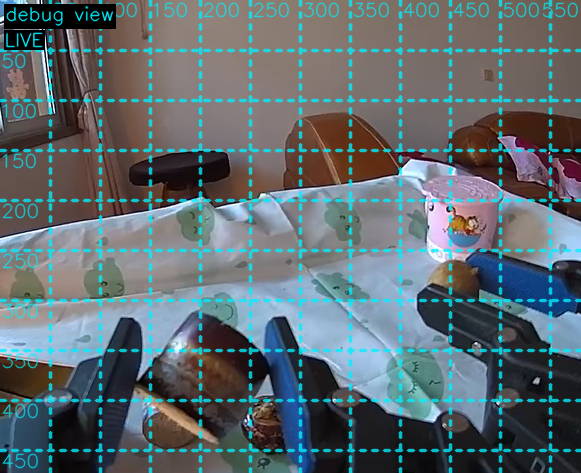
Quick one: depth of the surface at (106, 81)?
Roughly 2.15 m.
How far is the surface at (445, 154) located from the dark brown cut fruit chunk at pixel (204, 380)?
Roughly 2.82 m.
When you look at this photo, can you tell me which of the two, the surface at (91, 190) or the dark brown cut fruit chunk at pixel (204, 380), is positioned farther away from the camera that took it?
The surface at (91, 190).
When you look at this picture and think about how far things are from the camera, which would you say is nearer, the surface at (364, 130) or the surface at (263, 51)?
The surface at (364, 130).
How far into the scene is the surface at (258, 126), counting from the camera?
Roughly 2.41 m.
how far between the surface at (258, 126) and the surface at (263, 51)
Roughly 0.51 m.
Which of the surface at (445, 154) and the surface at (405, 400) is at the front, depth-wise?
The surface at (405, 400).
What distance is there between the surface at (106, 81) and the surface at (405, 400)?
Roughly 2.60 m.
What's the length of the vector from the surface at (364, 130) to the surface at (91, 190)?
Roughly 1.70 m.
